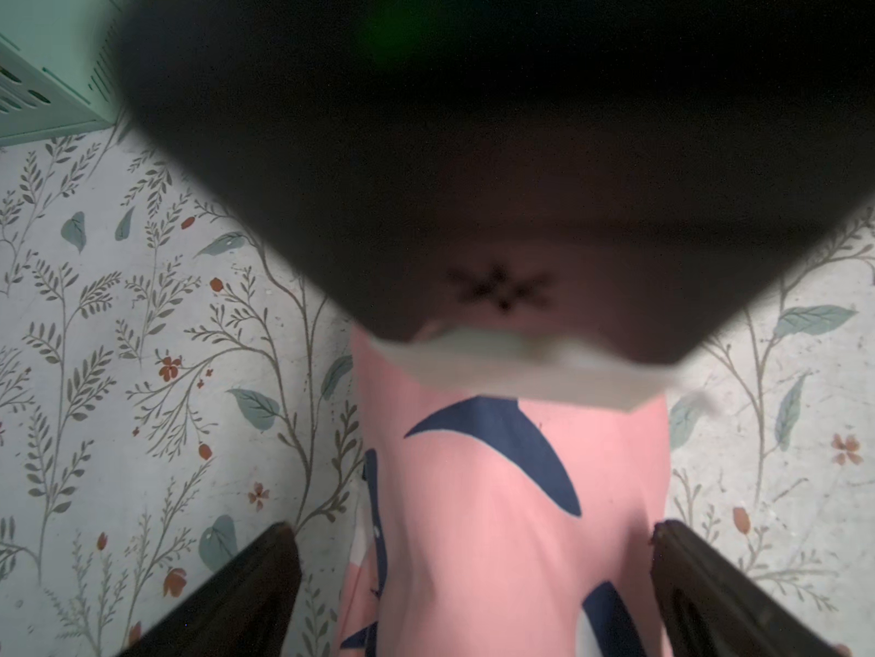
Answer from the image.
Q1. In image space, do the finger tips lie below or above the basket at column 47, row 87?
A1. The finger tips appear below the basket at column 47, row 87 in the picture.

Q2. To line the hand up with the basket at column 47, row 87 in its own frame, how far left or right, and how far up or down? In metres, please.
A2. Aligning the claw with the basket at column 47, row 87 in the end effector's frame takes 0.274 m left and 0.110 m up.

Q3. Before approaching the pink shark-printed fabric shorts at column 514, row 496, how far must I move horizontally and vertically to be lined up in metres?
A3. The move is 0.011 m right and 0.006 m up.

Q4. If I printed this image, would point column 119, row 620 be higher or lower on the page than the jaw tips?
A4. Point column 119, row 620 is lower in the image.

